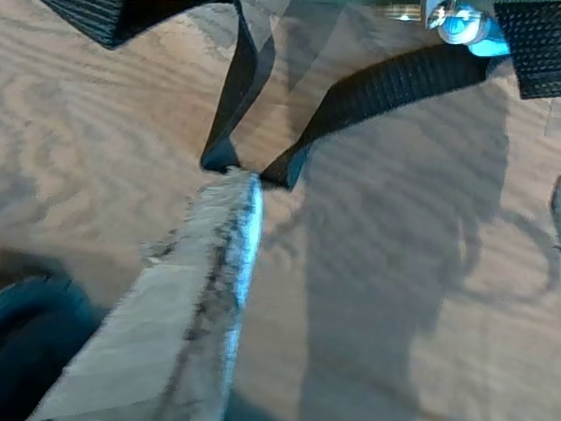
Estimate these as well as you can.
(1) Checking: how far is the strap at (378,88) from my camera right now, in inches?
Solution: about 10.6 in
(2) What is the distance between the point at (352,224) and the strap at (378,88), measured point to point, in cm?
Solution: about 9.4 cm
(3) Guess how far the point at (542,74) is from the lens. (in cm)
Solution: about 14.3 cm
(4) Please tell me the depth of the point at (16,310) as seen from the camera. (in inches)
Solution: about 15.3 in
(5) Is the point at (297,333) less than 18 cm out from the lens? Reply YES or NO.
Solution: NO
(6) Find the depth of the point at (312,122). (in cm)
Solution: about 29.2 cm
